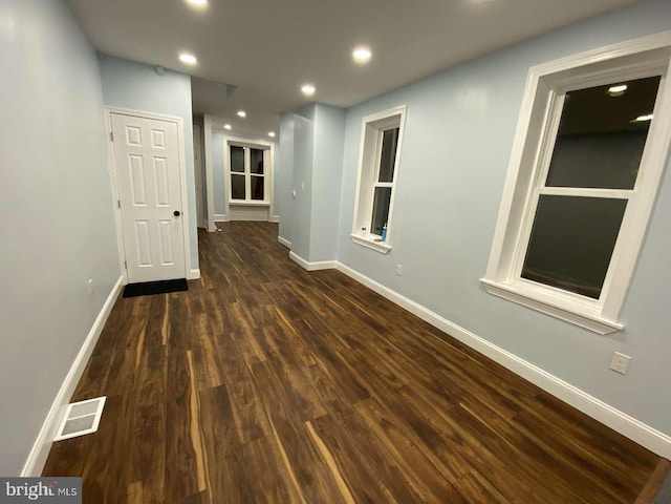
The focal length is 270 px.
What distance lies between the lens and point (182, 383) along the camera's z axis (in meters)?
1.86

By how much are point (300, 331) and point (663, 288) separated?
249 centimetres

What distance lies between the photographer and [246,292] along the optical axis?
346cm

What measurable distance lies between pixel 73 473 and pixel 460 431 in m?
2.00

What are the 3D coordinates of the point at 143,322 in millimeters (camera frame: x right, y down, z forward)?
(-1825, 671, 2604)

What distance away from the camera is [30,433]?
1233 millimetres

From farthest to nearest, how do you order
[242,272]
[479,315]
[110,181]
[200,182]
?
[200,182], [242,272], [110,181], [479,315]

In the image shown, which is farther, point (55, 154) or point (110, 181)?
point (110, 181)

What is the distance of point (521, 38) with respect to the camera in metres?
2.04

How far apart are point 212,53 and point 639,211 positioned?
3.53 m

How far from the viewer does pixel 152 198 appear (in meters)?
3.35

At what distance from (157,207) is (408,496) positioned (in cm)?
371

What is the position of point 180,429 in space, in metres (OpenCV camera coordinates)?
(-0.86, 0.98, 1.52)

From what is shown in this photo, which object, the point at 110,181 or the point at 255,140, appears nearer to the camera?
the point at 110,181

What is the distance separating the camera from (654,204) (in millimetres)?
1545

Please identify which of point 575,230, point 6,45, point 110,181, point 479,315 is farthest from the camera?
point 110,181

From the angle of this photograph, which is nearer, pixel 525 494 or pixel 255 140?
pixel 525 494

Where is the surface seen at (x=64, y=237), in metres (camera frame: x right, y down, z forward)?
(-1.70, -0.09, 1.72)

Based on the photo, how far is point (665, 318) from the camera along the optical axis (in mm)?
1536

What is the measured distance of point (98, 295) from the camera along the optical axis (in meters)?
2.40

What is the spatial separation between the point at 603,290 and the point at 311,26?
110 inches

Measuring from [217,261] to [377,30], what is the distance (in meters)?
3.91

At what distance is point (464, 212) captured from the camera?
254cm
